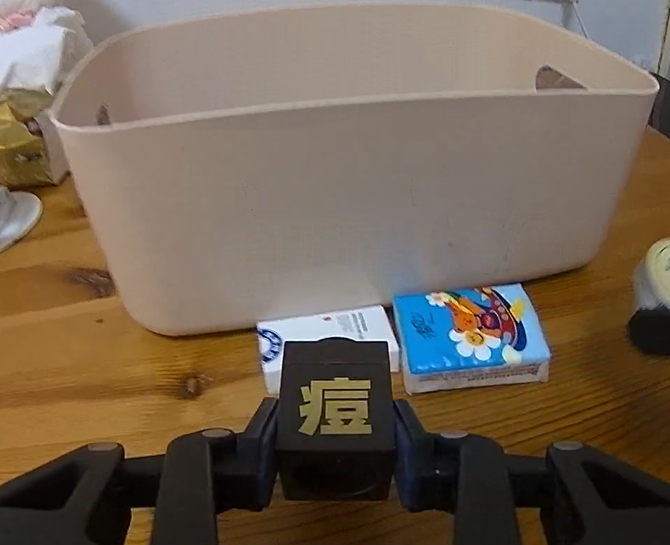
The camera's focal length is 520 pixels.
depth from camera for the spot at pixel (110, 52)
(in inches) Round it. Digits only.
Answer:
11
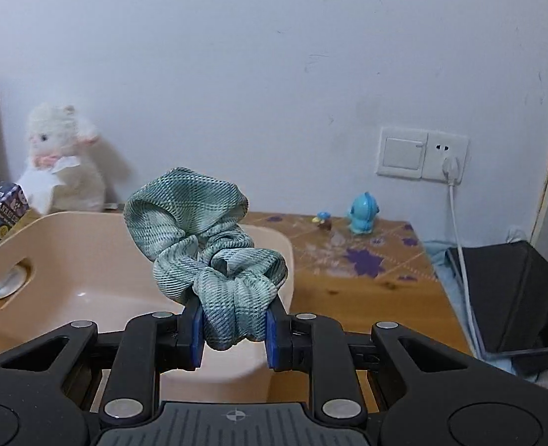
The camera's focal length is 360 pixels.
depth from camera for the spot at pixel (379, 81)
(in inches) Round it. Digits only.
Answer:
23
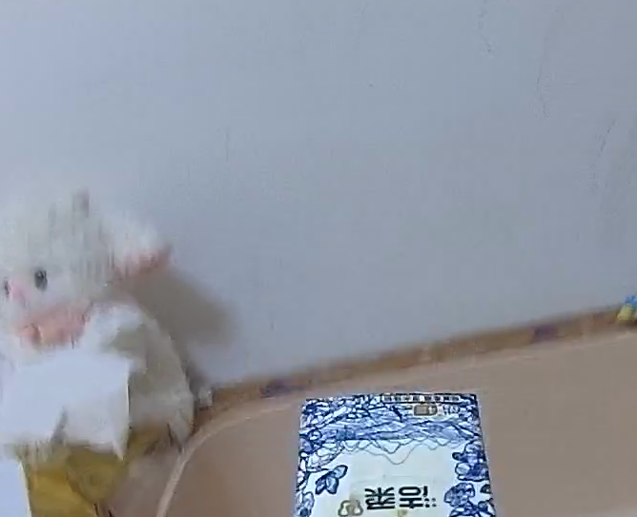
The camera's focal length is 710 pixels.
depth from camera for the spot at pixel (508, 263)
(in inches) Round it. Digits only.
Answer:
25
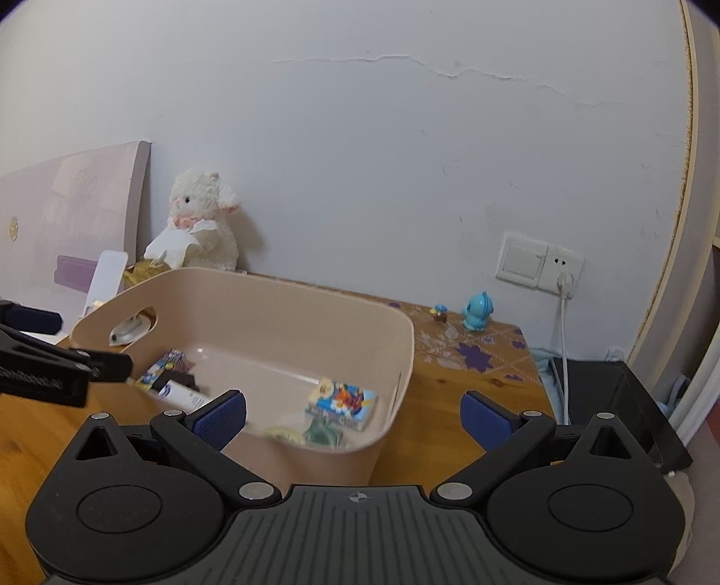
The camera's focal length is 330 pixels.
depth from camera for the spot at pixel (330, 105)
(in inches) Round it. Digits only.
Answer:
21
